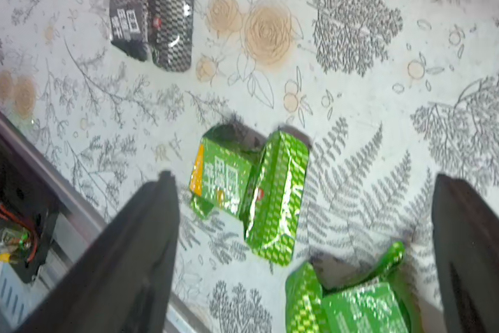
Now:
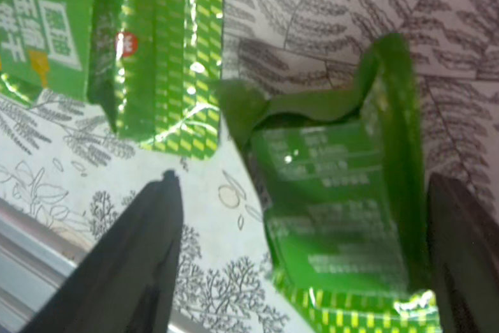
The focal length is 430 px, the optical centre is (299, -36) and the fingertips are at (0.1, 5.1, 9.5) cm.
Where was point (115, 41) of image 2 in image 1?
[254, 191]
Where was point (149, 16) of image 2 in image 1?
[270, 182]
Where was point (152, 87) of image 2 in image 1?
[264, 219]
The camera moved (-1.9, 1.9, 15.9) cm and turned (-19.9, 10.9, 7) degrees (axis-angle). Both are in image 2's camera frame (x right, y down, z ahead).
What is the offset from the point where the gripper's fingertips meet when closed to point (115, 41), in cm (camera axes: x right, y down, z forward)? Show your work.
Same point in image 1: (254, 191)
Lens distortion: small, but non-square pixels can throw off triangulation
Depth ≈ 11.7 cm
Right of the camera ≈ -5.0 cm
Down from the camera ≈ 1.9 cm
Offset = (right, down, depth) - fingertips = (-5.0, 1.9, 11.7) - (0.1, 5.1, 9.5) = (-5.1, -3.2, 2.2) cm
Between the fingers? no
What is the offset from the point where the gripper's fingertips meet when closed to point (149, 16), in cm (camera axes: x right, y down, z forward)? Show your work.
Same point in image 1: (270, 182)
Lens distortion: small, but non-square pixels can throw off triangulation
Depth ≈ 11.6 cm
Right of the camera = (x - centre x) · depth / focal length = (149 - 299) · 11.6 / 430 = -4.0 cm
Down from the camera = (y - centre y) · depth / focal length = (16 - (-36)) · 11.6 / 430 = 1.4 cm
Offset = (right, down, depth) - fingertips = (-4.0, 1.4, 11.6) - (0.1, 5.1, 9.5) = (-4.1, -3.7, 2.1) cm
Between the fingers? no
